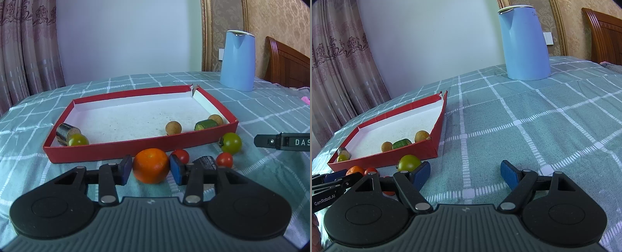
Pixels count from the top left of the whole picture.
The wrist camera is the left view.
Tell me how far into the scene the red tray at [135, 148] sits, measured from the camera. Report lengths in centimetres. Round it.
18 centimetres.

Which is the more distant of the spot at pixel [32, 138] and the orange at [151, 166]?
The spot at pixel [32, 138].

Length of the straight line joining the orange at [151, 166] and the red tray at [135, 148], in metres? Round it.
0.05 metres.

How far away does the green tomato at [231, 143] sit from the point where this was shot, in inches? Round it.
7 inches.

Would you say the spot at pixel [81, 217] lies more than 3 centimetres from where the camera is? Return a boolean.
True

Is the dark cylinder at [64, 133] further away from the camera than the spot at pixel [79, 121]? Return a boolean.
False

